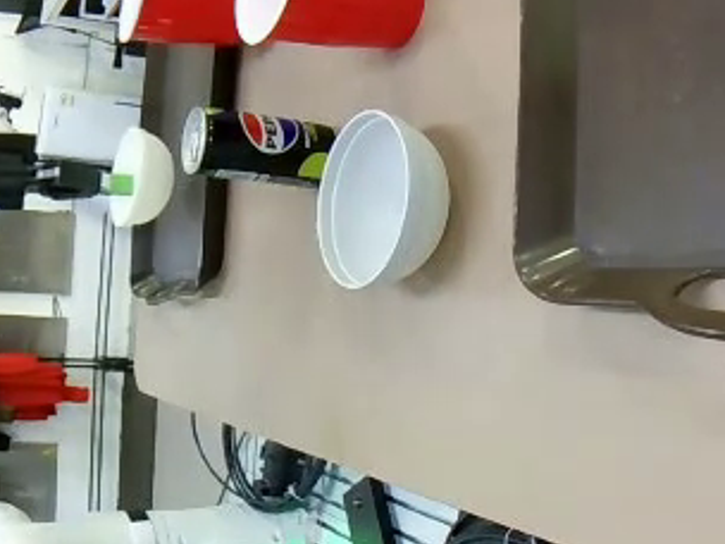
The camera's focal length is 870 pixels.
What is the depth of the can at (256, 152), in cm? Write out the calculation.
Physical size ≈ 4.9 cm
Opposite edges: (254, 179), (261, 115)
Size in the image = √((261 - 254)² + (179 - 115)²) = 64 px
Depth = focal length × physical size / size in the image = 870 × 4.9 / 64 = 66.6 cm
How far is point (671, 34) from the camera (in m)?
0.356
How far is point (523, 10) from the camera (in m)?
0.416
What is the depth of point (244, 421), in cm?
81.9
